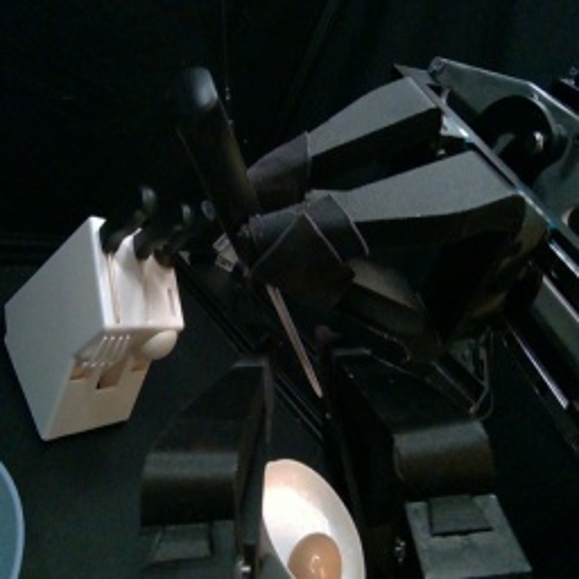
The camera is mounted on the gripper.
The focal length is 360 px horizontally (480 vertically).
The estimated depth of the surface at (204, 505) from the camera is 6.9 cm.
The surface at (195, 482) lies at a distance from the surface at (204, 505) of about 0.4 cm.
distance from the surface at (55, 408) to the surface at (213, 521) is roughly 22.0 cm
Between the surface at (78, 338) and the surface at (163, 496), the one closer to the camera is the surface at (163, 496).
